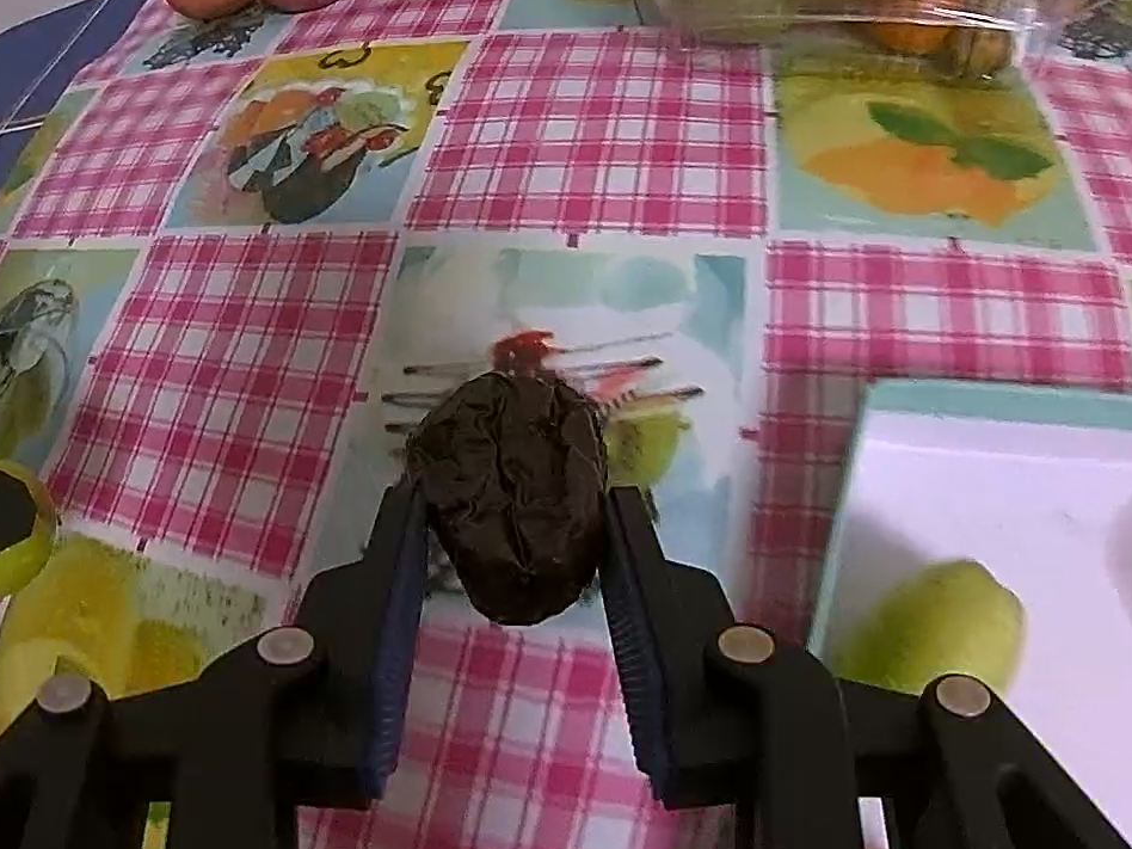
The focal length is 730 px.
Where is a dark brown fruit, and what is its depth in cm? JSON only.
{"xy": [510, 456], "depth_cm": 12.1}
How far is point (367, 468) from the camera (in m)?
0.210
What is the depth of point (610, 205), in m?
0.234
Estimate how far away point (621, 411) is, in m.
0.200
